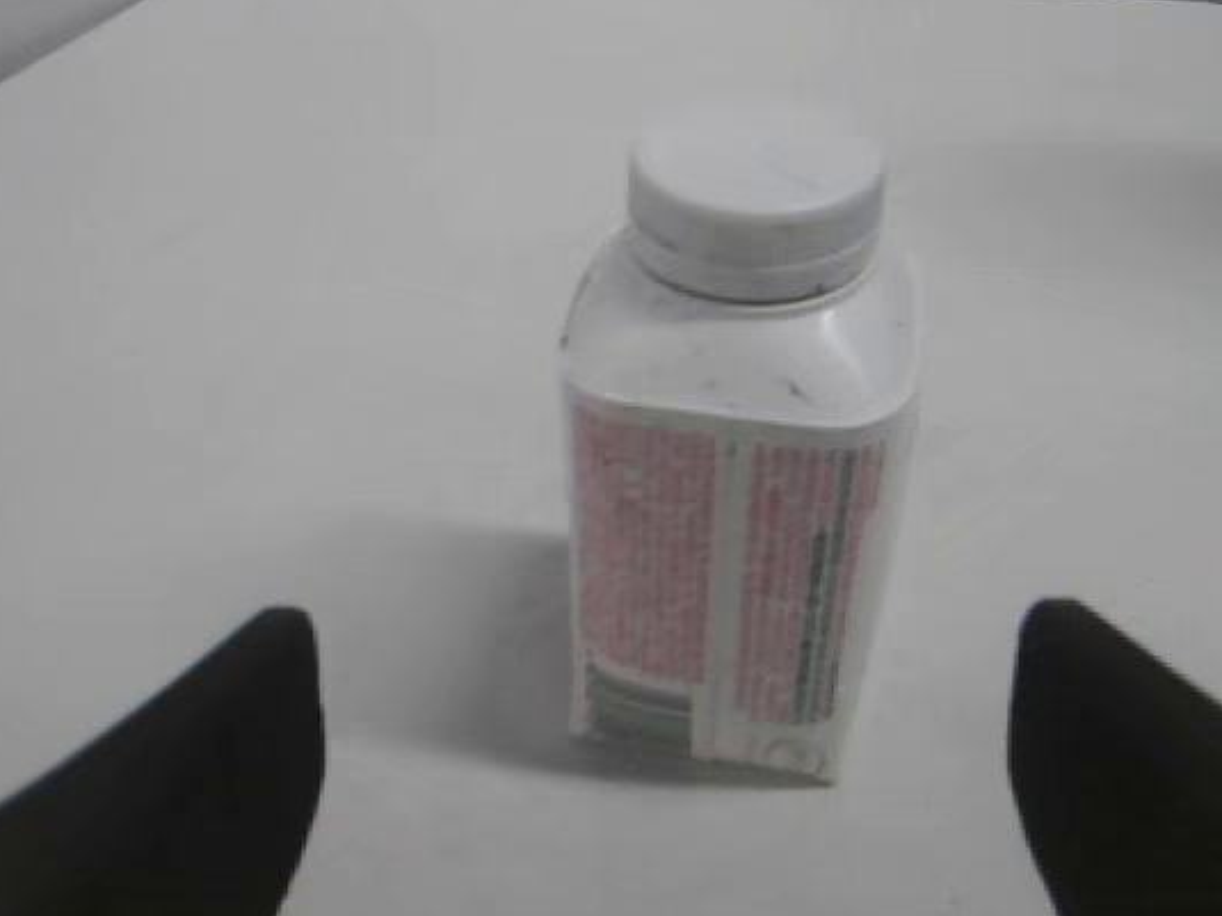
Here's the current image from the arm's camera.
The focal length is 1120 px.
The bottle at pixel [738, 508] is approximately 54 mm in width.
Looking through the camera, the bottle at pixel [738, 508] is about 173 mm away.
